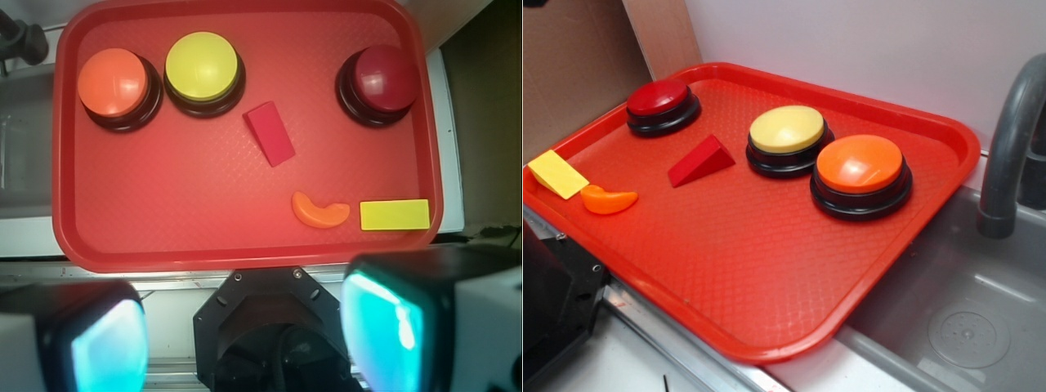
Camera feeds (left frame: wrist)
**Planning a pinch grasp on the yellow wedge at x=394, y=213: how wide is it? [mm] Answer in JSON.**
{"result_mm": 31}

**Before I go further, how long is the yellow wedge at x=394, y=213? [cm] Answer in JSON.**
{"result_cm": 7.4}

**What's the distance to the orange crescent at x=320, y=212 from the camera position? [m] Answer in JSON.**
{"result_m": 0.281}

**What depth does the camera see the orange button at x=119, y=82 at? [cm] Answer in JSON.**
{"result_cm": 25.6}

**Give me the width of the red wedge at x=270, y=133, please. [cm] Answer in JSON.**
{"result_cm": 3.3}

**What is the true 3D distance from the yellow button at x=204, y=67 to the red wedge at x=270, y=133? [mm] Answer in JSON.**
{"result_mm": 92}

